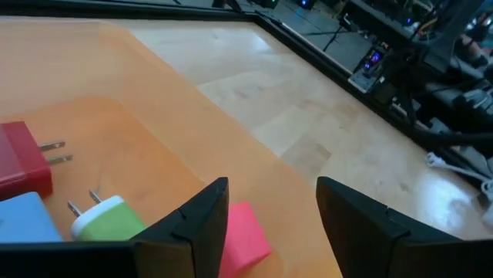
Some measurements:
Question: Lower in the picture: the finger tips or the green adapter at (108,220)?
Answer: The green adapter at (108,220).

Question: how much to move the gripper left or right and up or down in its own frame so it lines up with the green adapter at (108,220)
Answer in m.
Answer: 0.087 meters to the left and 0.032 meters down.

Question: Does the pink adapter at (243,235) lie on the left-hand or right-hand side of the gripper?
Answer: Left.

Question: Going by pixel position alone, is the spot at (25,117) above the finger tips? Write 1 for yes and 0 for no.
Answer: 1.

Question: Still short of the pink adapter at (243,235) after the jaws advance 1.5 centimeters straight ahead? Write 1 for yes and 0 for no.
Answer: 1

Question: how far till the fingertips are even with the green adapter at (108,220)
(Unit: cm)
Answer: 1.6 centimeters.

